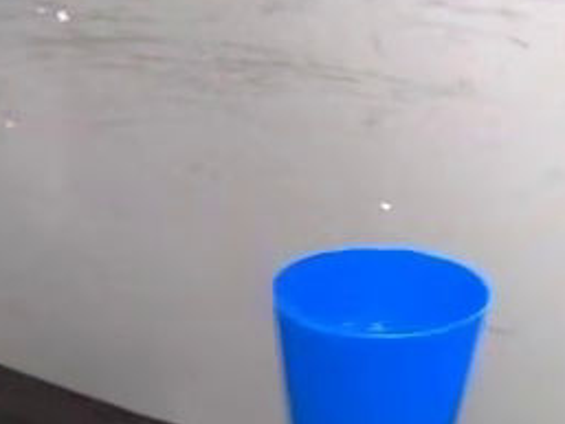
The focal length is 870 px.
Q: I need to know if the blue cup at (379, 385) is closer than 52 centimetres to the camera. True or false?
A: true
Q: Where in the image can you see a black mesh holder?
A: not in this picture
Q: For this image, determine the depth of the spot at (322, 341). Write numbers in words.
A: twenty-four centimetres
